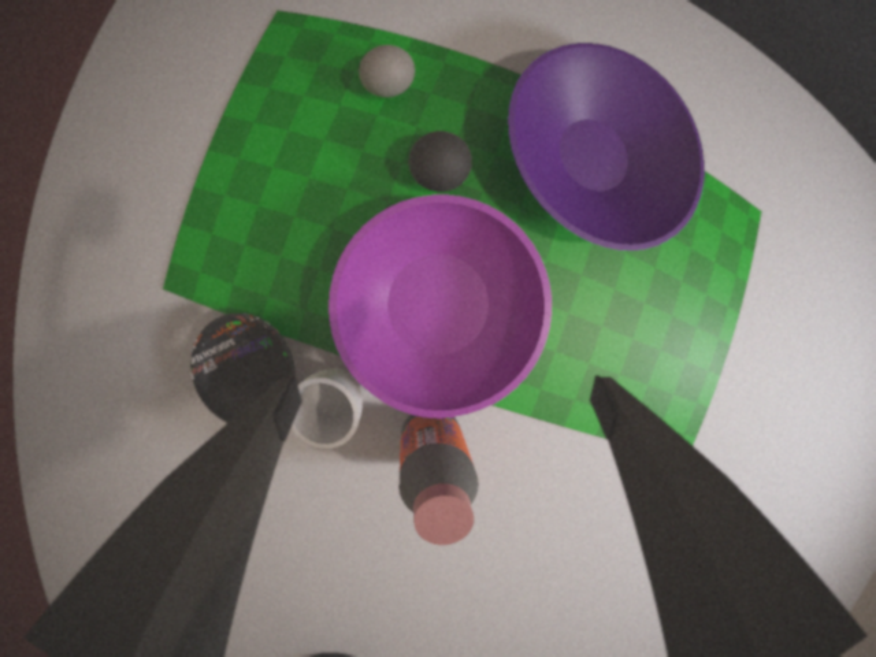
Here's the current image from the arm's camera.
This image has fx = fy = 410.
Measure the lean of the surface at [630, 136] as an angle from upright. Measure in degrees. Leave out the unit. 54
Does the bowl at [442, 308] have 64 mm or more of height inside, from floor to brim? No.
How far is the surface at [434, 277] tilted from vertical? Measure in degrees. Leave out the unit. 90
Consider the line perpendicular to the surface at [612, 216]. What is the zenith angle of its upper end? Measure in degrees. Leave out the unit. 39
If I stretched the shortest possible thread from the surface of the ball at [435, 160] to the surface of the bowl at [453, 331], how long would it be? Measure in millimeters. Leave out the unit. 12
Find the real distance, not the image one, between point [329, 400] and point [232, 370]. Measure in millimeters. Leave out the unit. 80
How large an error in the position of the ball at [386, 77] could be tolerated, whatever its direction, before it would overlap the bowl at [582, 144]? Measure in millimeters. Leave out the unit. 72
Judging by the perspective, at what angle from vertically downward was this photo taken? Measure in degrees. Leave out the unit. 7
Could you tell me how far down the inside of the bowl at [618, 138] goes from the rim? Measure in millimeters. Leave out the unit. 40
